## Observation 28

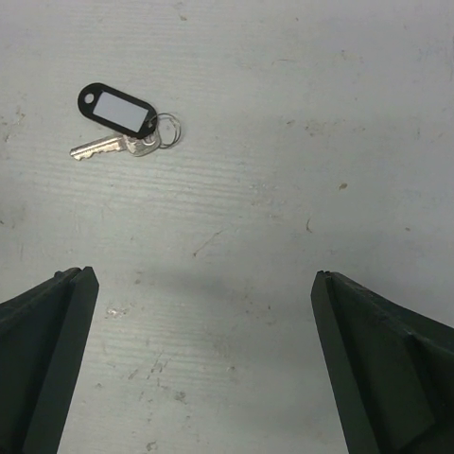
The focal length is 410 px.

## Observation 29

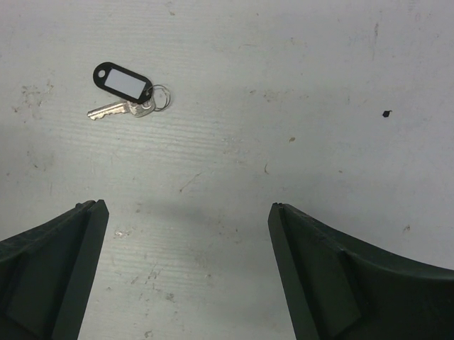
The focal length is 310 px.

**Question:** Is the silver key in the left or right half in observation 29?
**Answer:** left

